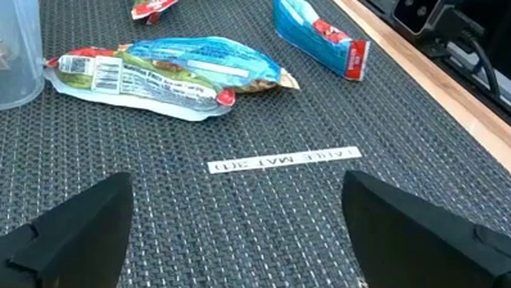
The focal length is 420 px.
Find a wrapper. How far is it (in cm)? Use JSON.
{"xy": [342, 52], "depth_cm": 33.1}
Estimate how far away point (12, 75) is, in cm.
26.0
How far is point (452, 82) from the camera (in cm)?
35.5
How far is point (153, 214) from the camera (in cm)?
22.6
